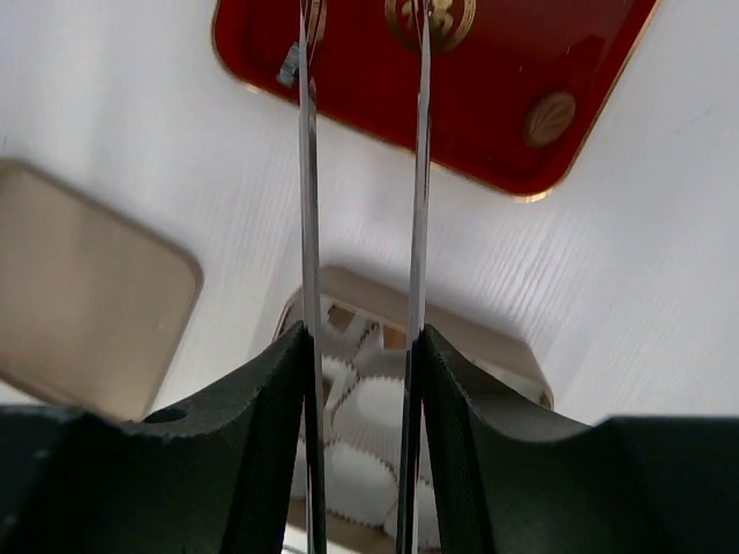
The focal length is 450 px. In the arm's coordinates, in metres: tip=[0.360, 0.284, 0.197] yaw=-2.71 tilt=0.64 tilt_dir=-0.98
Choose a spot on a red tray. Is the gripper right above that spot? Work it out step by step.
Red tray: at (485, 104)
Where the gripper would land: (397, 242)
Gap right in the picture ≈ 0.055 m
Gap up in the picture ≈ 0.093 m
Picture right, in the arm's axes = (cos(yaw), sin(yaw)) = (cos(-2.71), sin(-2.71)) = (-0.908, -0.418)
Picture up, in the arm's axes = (-sin(yaw), cos(yaw)) = (0.418, -0.908)
Move = gap right · picture right + gap up · picture up = 0.055 · (-0.908, -0.418) + 0.093 · (0.418, -0.908) = (-0.011, -0.107) m
New position = tip + move = (0.360, 0.284) + (-0.011, -0.107) = (0.349, 0.177) m
Distance to move = √((-0.011)² + (-0.107)²) = 0.108 m
Lined up (within 0.02 m)? 0.108 ≥ 0.02, so no
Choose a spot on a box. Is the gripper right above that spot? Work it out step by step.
Box: at (462, 329)
Where the gripper would land: (397, 242)
Gap right in the picture ≈ 0.048 m
Gap up in the picture ≈ -0.056 m
Picture right, in the arm's axes = (cos(yaw), sin(yaw)) = (cos(-2.71), sin(-2.71)) = (-0.908, -0.418)
Picture up, in the arm's axes = (-sin(yaw), cos(yaw)) = (0.418, -0.908)
Move = gap right · picture right + gap up · picture up = 0.048 · (-0.908, -0.418) + (-0.056) · (0.418, -0.908) = (-0.067, 0.031) m
New position = tip + move = (0.360, 0.284) + (-0.067, 0.031) = (0.293, 0.315) m
Distance to move = √((-0.067)² + 0.031²) = 0.074 m
Lined up (within 0.02 m)? 0.074 ≥ 0.02, so no
